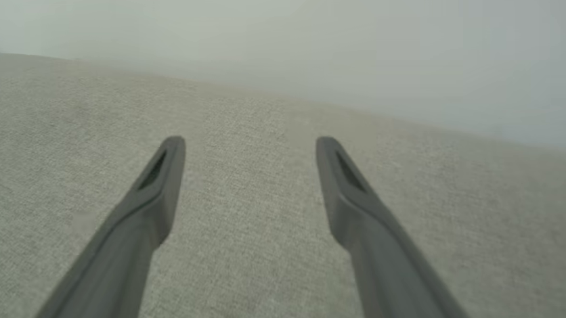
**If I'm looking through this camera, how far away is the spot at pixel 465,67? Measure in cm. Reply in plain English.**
The camera sees the spot at pixel 465,67 at a depth of 41 cm.

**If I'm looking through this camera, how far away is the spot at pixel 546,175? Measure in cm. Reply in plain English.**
The camera sees the spot at pixel 546,175 at a depth of 25 cm.

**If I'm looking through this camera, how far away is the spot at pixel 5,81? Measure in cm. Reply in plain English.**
The camera sees the spot at pixel 5,81 at a depth of 35 cm.

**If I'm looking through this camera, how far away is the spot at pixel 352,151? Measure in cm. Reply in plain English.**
The camera sees the spot at pixel 352,151 at a depth of 26 cm.

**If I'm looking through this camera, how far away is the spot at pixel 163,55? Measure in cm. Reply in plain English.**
The camera sees the spot at pixel 163,55 at a depth of 54 cm.

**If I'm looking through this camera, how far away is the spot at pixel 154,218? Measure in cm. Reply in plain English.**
The camera sees the spot at pixel 154,218 at a depth of 8 cm.

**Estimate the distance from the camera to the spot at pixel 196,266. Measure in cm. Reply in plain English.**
Measured from the camera, the spot at pixel 196,266 is 18 cm away.

